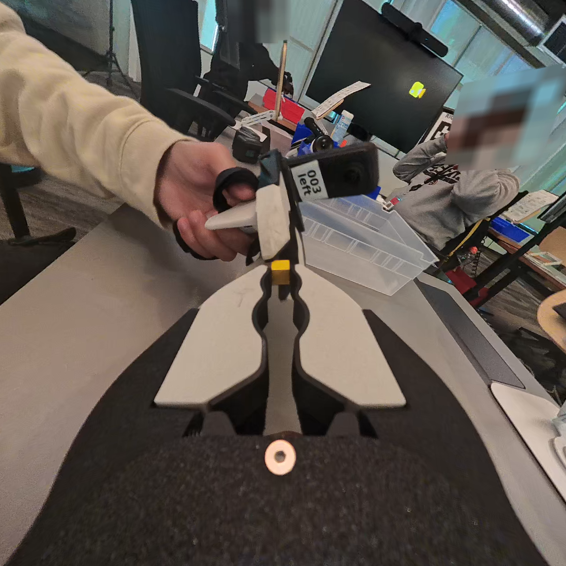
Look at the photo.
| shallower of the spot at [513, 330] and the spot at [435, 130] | spot at [435, 130] |
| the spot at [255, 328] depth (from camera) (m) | 0.09 |
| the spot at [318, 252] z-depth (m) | 0.41 |
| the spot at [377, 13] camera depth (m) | 2.74 |
